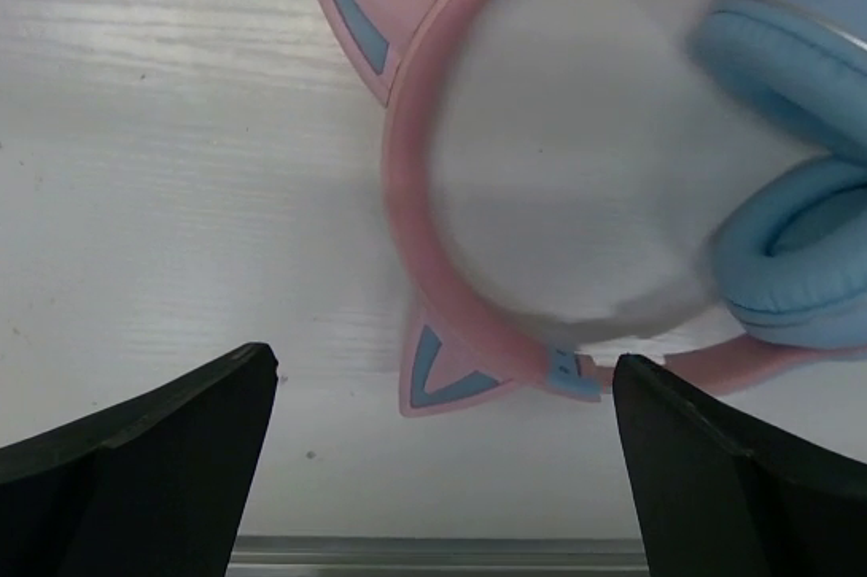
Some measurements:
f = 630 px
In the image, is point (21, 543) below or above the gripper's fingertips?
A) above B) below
B

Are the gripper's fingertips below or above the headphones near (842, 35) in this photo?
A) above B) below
B

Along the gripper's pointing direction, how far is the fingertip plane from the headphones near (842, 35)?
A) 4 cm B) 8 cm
B

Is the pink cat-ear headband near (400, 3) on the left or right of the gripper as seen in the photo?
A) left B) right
A

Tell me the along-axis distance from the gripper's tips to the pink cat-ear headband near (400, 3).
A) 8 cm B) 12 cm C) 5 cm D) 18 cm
B

